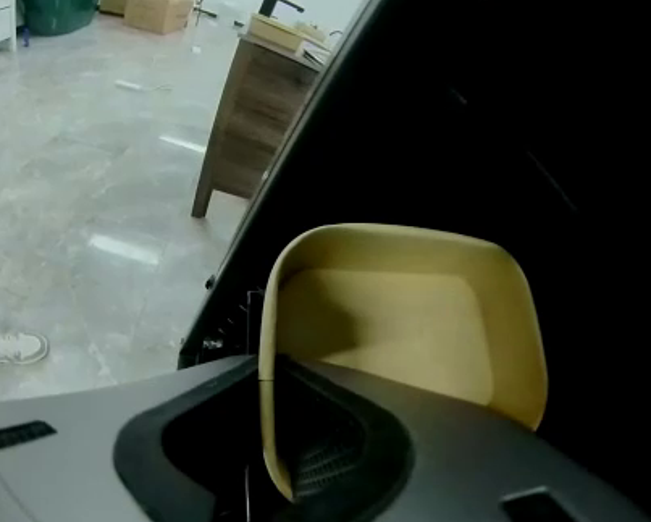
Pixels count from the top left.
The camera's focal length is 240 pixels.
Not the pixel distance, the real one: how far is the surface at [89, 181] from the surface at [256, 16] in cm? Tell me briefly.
It comes to 96.0 centimeters.
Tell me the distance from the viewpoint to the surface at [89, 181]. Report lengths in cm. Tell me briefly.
Around 72.8 centimeters.
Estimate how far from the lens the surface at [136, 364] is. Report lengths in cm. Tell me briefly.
Its depth is about 60.2 centimeters.
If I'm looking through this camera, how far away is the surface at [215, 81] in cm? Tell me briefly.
It's 177.3 centimeters away.
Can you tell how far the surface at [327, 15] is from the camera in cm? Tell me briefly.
About 368.7 centimeters from the camera.
